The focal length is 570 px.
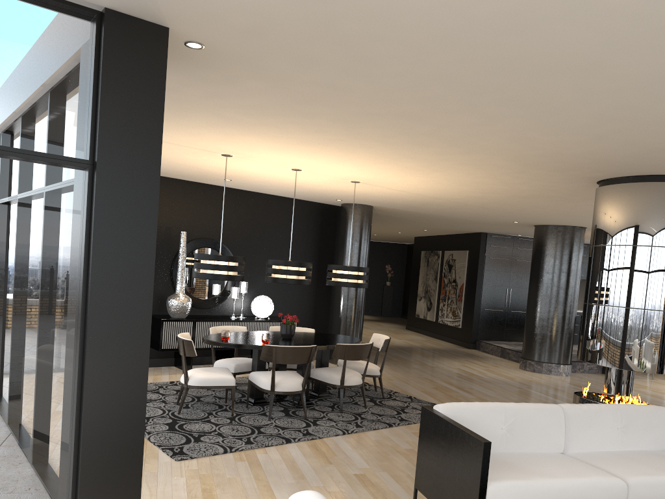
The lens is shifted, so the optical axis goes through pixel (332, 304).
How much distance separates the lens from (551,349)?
1052 cm

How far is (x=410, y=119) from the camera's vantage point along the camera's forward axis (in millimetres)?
4097

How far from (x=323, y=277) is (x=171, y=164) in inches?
148

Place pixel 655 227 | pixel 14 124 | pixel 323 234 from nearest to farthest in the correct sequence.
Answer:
pixel 14 124 → pixel 655 227 → pixel 323 234

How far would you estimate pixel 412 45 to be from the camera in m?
2.76

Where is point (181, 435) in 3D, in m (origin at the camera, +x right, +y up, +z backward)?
(-1.37, -1.19, -5.19)

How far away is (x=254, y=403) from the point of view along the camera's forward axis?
6487mm

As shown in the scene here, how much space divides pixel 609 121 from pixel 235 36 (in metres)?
2.47

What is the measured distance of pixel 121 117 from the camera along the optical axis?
2.69 metres

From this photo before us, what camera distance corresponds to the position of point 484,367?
10.8 m

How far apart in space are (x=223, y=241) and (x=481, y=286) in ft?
22.6

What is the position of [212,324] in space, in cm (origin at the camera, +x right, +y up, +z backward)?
(-171, -29, -815)

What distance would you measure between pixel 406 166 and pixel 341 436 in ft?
9.20

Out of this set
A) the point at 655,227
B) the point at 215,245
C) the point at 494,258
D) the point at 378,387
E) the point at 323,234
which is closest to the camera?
the point at 655,227

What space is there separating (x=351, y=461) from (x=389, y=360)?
5904 mm

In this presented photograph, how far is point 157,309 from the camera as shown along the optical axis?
27.1ft

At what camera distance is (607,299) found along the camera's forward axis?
5607 mm

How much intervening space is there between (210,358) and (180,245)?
188 centimetres

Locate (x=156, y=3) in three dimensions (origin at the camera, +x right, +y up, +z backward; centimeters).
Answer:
(-78, 133, -253)

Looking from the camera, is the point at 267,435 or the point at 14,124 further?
the point at 267,435

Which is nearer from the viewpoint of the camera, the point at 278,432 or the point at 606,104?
the point at 606,104

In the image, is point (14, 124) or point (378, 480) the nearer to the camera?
point (14, 124)

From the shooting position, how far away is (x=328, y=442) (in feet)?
17.7
